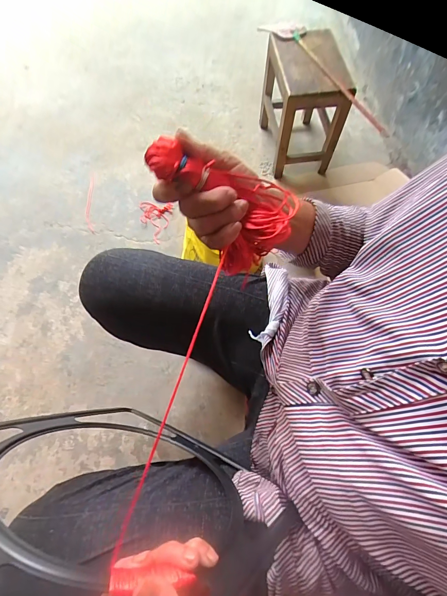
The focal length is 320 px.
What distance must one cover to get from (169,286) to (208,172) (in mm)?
217

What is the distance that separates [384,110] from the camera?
1.024 metres

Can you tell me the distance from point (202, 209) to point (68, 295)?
2.436 feet

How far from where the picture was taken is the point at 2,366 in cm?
83.9

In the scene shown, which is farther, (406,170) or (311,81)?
(406,170)

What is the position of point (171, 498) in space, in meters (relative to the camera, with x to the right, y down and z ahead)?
(-0.065, 0.248, 0.394)

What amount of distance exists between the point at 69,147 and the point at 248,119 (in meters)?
0.609

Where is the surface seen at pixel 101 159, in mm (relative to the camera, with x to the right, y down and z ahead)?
(-412, -466, 1074)

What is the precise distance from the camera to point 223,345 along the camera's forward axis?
0.492 m

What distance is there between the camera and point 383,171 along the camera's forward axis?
3.398 ft

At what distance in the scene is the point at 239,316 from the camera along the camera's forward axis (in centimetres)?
47.7

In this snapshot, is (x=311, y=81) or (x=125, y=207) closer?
(x=311, y=81)

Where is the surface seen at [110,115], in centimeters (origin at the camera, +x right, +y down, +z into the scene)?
(-40.0, -65.0, 113.3)

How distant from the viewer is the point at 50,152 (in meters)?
1.099

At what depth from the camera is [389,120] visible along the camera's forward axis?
1009 millimetres

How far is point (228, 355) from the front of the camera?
501 millimetres

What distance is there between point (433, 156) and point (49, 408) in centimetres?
122.5

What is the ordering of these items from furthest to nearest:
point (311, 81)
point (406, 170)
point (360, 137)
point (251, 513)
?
point (360, 137), point (406, 170), point (311, 81), point (251, 513)

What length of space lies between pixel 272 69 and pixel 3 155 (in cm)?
92.4

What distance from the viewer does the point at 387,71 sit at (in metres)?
0.987

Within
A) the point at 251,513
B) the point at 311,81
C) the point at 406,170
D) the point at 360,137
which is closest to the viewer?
the point at 251,513

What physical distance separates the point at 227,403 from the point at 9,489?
53.4 cm
